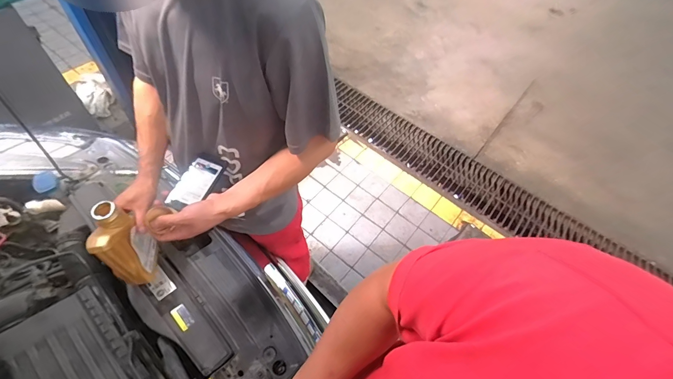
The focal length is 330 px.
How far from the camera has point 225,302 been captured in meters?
0.820

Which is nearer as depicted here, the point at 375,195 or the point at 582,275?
the point at 582,275

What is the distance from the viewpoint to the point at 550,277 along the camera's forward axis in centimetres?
21.3

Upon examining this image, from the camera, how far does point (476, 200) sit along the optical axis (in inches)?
98.54

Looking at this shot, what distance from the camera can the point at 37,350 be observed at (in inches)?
26.55

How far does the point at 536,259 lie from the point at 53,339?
0.913 meters

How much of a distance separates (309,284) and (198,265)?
0.821 metres

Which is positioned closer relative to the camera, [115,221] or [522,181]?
[115,221]

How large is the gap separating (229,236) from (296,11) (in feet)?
2.143

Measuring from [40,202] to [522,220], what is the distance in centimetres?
251.5

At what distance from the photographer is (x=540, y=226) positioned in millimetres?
2183

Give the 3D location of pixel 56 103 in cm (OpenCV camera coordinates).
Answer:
(-145.7, -44.8, 170.8)

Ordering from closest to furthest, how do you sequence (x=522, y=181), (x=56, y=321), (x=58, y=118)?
1. (x=56, y=321)
2. (x=58, y=118)
3. (x=522, y=181)

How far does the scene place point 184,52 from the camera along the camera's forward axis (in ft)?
1.803

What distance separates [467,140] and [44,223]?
2.710 m

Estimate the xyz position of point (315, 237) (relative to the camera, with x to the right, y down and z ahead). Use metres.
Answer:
(-0.123, 0.278, 1.905)

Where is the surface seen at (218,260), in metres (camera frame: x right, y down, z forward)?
(-0.321, 0.193, 0.890)

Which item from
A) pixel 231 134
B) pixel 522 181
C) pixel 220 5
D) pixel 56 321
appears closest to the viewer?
pixel 220 5

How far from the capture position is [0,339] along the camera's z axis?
67.2 centimetres

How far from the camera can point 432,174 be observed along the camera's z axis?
2.631 m

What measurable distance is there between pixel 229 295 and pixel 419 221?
139.8 cm

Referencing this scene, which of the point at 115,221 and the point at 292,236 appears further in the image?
the point at 292,236

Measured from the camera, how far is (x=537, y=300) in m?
0.210
